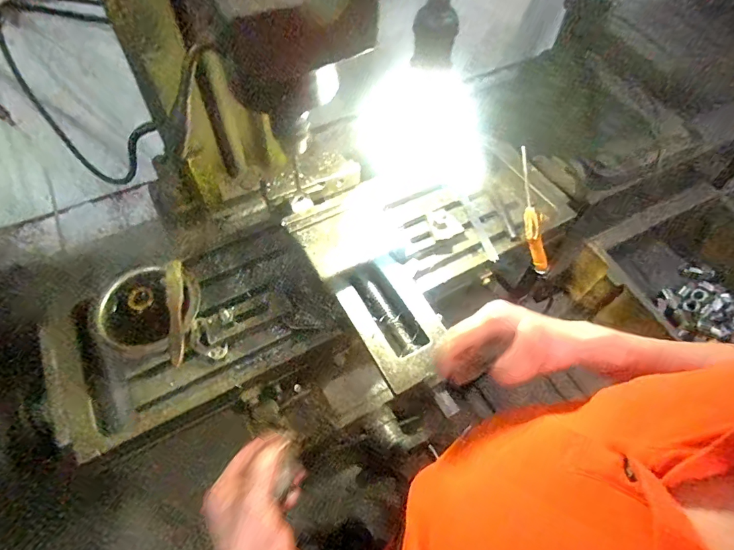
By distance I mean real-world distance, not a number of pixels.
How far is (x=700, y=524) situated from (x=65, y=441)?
1.970 ft

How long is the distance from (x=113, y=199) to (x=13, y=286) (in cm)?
54.0

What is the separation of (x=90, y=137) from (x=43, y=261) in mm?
559

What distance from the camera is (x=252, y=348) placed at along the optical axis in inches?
23.00

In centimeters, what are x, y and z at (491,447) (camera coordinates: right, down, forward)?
(10.2, 14.1, 34.9)

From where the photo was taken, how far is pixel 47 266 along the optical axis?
5.433 ft

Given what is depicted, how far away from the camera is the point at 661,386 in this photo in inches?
12.70

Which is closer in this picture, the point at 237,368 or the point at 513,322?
the point at 513,322

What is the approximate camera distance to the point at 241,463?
365mm

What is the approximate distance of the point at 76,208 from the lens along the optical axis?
5.100 feet

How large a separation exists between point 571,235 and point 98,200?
1.591 metres

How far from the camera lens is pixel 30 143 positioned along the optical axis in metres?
1.353

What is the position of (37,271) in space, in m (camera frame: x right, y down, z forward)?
(-1.280, -0.014, 1.658)

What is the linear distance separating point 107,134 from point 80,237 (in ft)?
1.453

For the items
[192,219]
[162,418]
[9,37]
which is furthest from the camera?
[9,37]

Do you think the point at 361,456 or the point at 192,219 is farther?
the point at 192,219

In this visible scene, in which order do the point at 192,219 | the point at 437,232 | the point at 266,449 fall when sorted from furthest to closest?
the point at 192,219
the point at 437,232
the point at 266,449

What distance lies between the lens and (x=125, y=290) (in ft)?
1.876

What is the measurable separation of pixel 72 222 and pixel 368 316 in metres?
1.545

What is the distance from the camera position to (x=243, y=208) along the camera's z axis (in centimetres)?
93.6

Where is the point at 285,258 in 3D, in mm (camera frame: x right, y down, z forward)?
(-129, -26, 674)

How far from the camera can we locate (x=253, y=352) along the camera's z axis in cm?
58.4

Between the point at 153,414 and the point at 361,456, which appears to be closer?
the point at 153,414
